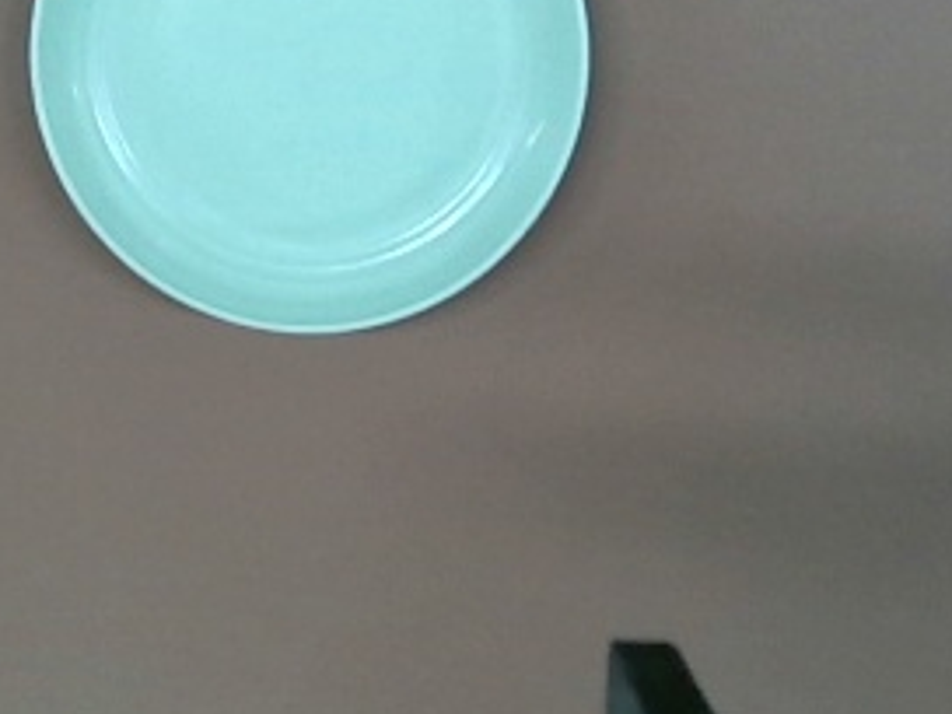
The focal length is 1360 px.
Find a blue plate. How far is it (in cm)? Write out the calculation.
Position in the image: (313, 29)
Edges: (33, 54), (586, 54)
Apparent span = 586 - 33 = 553 px
Actual span ≈ 19.6 cm
Distance = focal length * actual span / apparent span = 1360 * 19.6 / 553 = 48.2 cm
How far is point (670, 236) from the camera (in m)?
0.510
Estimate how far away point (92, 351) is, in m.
0.532
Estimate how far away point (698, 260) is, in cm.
51.1
